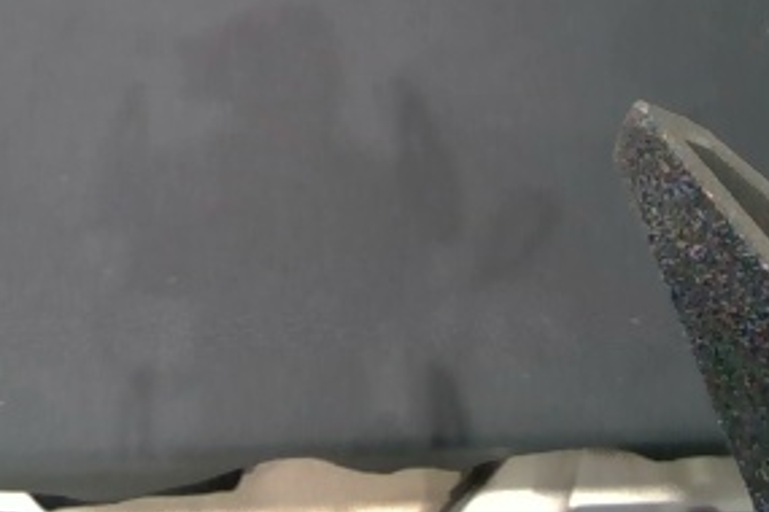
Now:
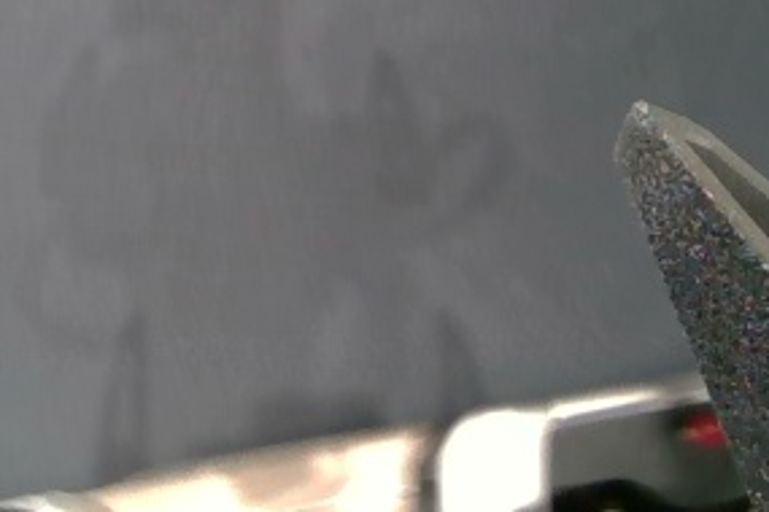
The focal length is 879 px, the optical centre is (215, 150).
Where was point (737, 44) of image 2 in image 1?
out of view
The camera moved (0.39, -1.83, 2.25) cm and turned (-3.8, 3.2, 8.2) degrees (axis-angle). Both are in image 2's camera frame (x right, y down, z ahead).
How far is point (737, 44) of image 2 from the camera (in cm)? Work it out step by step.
Same point in image 1: out of view, so can't triangulate
Depth by eye ≈ 30.5 cm
